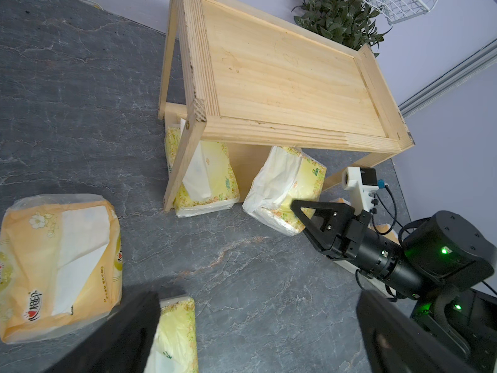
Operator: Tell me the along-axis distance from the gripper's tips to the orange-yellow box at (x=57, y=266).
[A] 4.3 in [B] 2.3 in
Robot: [A]
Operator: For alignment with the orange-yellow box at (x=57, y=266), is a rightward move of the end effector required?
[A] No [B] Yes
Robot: [A]
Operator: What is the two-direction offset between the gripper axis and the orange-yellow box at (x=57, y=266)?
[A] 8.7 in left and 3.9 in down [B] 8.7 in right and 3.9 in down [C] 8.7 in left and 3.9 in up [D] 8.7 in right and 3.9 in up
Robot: [A]
